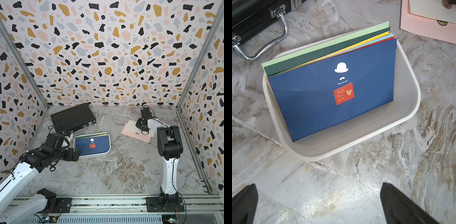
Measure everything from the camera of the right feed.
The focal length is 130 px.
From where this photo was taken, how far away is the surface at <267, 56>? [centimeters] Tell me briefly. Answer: Relative to the camera, the surface at <267, 56> sits at a depth of 24.3 cm.
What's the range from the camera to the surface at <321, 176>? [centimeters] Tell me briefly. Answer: The camera sees the surface at <321, 176> at a depth of 23.5 cm.
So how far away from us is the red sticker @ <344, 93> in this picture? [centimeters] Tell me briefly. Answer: Seen from the camera, the red sticker @ <344, 93> lies at a depth of 23.0 cm.
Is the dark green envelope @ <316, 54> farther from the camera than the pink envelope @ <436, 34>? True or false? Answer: False
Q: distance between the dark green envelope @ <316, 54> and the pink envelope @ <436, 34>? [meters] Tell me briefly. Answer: distance from the dark green envelope @ <316, 54> to the pink envelope @ <436, 34> is roughly 0.340 m
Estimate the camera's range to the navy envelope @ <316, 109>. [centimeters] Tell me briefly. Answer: The navy envelope @ <316, 109> appears at a camera distance of 21.4 cm.
